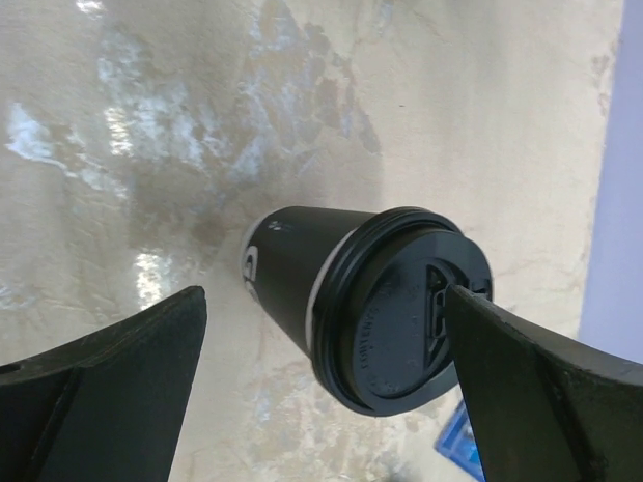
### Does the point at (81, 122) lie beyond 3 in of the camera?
Yes

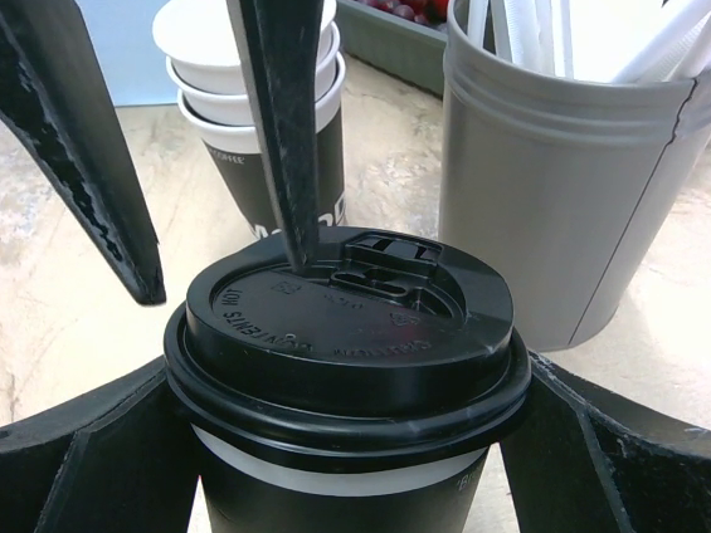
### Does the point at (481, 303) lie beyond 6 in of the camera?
No

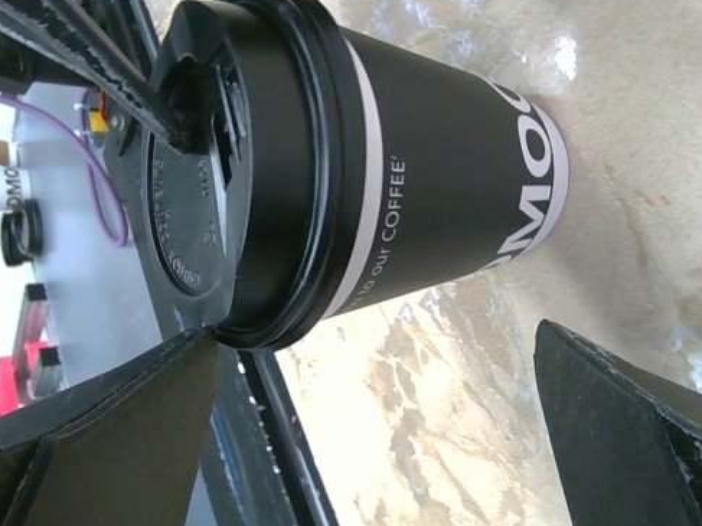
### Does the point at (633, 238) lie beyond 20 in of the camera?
No

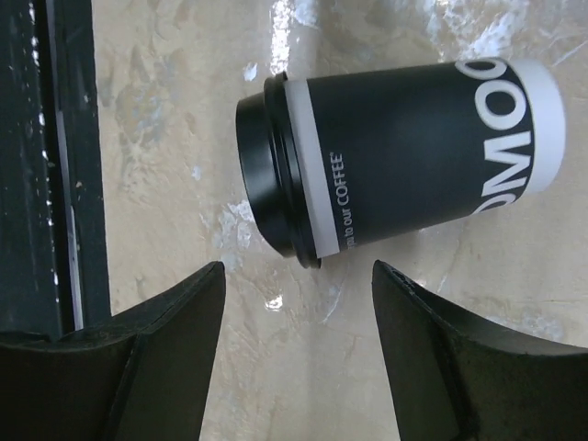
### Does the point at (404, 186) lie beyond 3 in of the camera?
Yes

